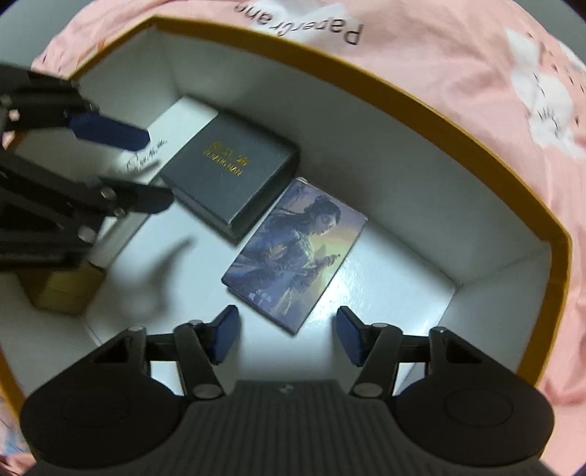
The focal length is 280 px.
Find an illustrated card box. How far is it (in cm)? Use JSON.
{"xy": [285, 266], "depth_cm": 16.7}
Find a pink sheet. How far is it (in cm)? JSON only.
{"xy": [483, 63], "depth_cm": 16.5}
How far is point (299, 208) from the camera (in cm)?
17.9
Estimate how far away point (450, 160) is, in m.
0.105
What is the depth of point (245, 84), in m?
0.153
